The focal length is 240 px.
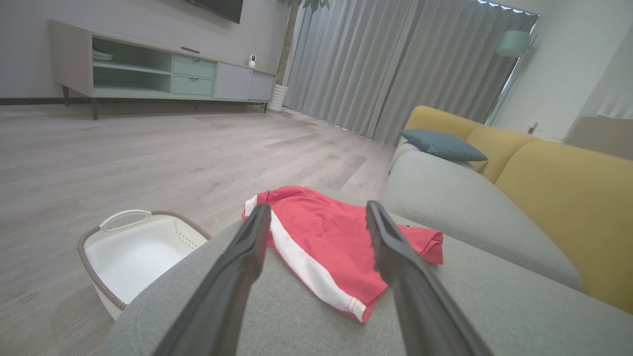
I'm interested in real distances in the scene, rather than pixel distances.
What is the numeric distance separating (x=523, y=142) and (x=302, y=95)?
324.1 centimetres

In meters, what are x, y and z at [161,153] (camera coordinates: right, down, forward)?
(-0.854, -0.195, 1.316)

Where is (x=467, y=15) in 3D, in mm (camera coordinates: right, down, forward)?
(1948, -2253, 3025)

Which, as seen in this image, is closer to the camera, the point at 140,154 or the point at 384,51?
the point at 140,154

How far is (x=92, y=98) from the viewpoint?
1405mm

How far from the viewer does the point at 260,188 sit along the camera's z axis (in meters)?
1.279

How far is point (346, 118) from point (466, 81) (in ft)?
5.642

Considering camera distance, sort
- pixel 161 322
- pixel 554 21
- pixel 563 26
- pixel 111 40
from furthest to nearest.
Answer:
pixel 554 21
pixel 563 26
pixel 111 40
pixel 161 322

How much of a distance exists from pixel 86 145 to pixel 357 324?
5.044 feet

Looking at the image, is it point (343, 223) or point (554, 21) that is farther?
point (554, 21)

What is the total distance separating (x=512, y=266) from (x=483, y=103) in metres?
3.617

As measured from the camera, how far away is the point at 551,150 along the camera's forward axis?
112.5 cm

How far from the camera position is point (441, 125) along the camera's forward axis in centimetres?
272.5

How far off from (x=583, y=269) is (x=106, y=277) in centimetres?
126.8

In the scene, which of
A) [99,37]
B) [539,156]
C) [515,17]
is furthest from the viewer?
[515,17]

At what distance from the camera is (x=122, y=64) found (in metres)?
1.525

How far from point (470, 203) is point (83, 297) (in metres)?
1.118

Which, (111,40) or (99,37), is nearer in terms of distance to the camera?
(99,37)

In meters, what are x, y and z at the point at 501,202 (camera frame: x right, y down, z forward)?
(0.754, 0.055, 0.968)

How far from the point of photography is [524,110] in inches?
89.19

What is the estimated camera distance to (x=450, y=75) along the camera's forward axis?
3289 millimetres

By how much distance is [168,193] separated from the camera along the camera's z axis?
101.1 cm

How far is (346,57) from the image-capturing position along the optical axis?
3.637 metres
